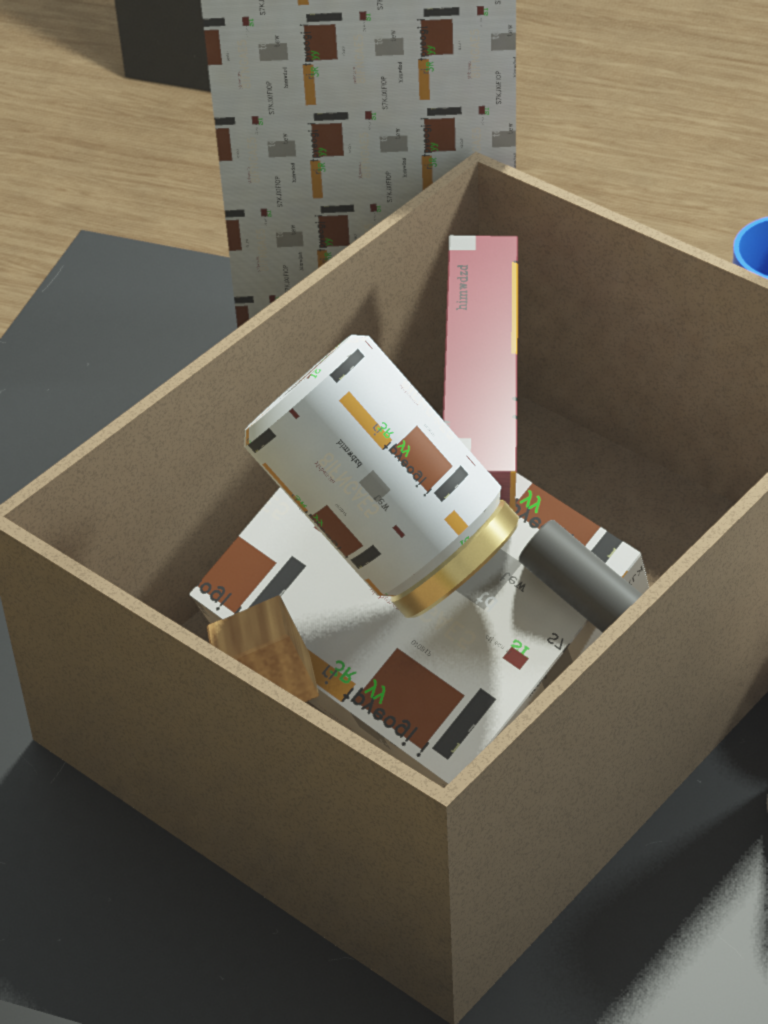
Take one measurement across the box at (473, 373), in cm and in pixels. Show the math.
True span ≈ 3.8 cm
Endpoints: (445, 373), (516, 374)
Span in the image = √((516 − 445)² + (374 − 373)²) = 71 px
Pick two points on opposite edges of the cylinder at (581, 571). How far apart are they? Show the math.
True span ≈ 2.7 cm
Endpoints: (561, 596), (595, 556)
Span in the image = √((595 − 561)² + (596 − 556)²) = 52 px
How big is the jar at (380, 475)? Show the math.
True span ≈ 12.8 cm
Endpoints: (297, 381), (470, 576)
Span in the image = √((470 − 297)² + (576 − 381)²) = 261 px
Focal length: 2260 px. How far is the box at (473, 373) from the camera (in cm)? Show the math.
Distance = focal length × true span ÷ span in the image = 2260 × 3.8 ÷ 71 = 121.0 cm
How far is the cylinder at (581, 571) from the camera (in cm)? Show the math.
Distance = focal length × true span ÷ span in the image = 2260 × 2.7 ÷ 52 = 117.3 cm
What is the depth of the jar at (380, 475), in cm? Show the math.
Distance = focal length × true span ÷ span in the image = 2260 × 12.8 ÷ 261 = 110.8 cm
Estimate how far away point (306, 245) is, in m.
1.40
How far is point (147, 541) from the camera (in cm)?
124.6
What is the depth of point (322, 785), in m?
1.06
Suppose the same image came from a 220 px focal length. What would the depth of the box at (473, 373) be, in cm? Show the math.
Distance = focal length × true span ÷ span in the image = 220 × 3.8 ÷ 71 = 11.8 cm
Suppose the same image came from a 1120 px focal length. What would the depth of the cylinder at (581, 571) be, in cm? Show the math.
Distance = focal length × true span ÷ span in the image = 1120 × 2.7 ÷ 52 = 58.2 cm
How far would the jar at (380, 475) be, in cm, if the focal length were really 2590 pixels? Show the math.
Distance = focal length × true span ÷ span in the image = 2590 × 12.8 ÷ 261 = 127.0 cm
